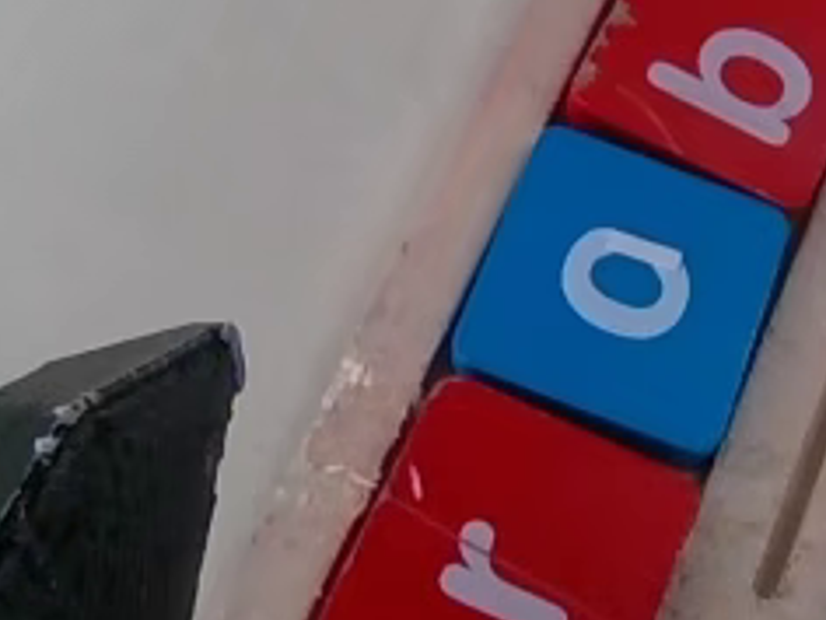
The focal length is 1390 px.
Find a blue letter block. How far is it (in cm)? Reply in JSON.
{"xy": [631, 271], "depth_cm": 15.0}
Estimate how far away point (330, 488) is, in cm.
14.1
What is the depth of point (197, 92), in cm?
16.3
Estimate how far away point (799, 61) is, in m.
0.16
